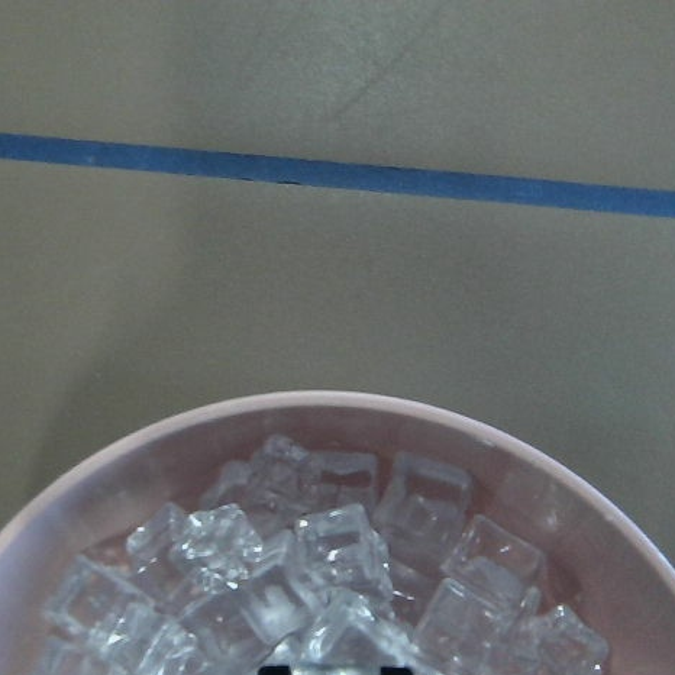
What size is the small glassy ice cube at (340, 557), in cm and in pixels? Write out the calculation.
Actual span ≈ 2.5 cm
Endpoints: (304, 564), (386, 549)
Span in the image = √((386 − 304)² + (564 − 549)²) = 83 px
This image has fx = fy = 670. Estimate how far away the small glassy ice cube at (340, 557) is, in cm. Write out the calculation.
Depth = focal length × actual span ÷ span in the image = 670 × 2.5 ÷ 83 = 20.2 cm
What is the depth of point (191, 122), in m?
0.26
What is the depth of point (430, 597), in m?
0.20
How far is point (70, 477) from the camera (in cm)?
15.7
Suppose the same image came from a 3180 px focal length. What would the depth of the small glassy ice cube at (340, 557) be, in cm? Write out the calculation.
Depth = focal length × actual span ÷ span in the image = 3180 × 2.5 ÷ 83 = 95.8 cm
